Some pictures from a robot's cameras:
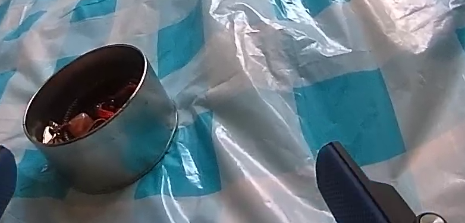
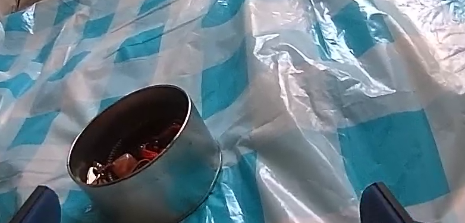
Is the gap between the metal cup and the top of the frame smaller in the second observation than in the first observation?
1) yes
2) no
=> 2
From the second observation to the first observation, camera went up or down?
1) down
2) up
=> 1
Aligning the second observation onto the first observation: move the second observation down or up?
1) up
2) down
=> 1
